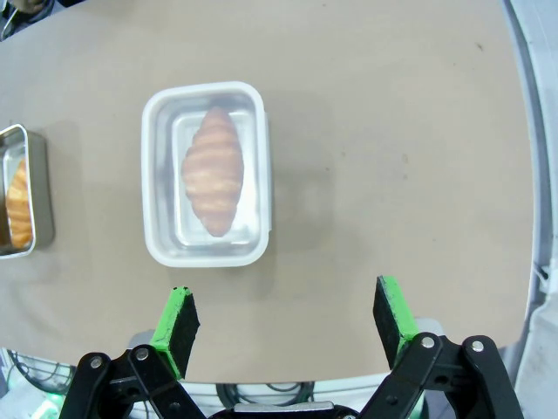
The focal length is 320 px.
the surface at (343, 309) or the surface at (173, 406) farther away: The surface at (343, 309)
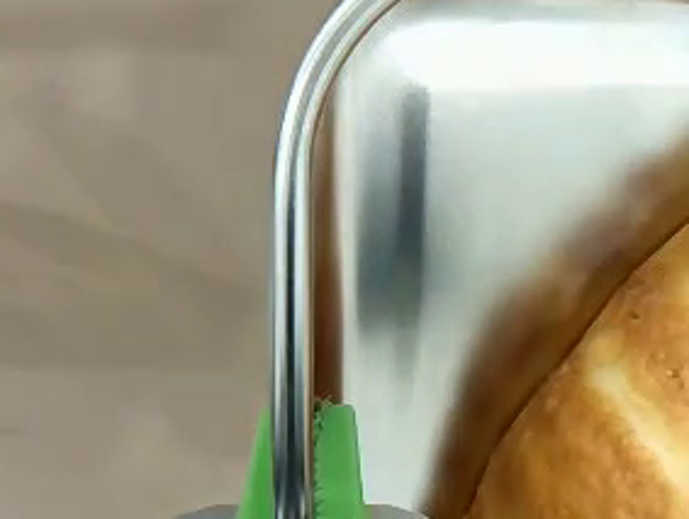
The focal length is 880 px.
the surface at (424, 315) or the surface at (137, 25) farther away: The surface at (137, 25)
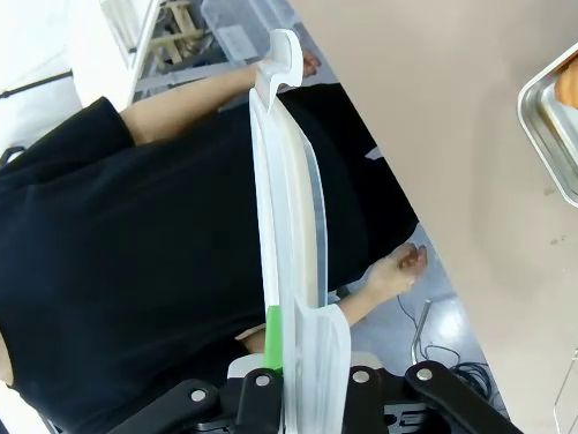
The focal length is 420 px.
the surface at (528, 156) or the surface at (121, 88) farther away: The surface at (121, 88)
